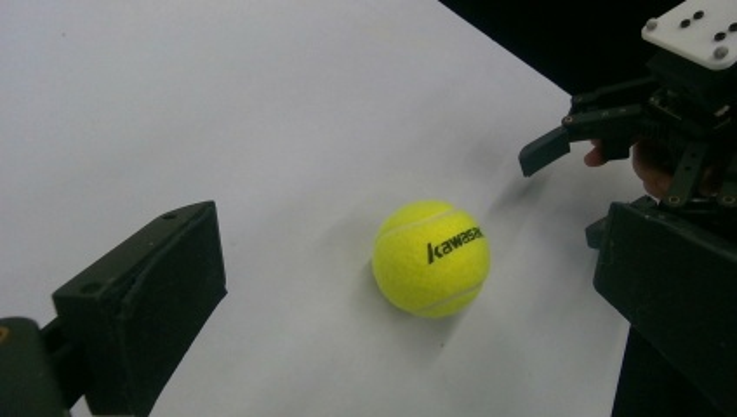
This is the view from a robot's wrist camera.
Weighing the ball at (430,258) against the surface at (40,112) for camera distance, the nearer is the ball at (430,258).
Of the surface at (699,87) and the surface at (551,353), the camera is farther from the surface at (551,353).
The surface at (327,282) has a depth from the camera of 23cm.
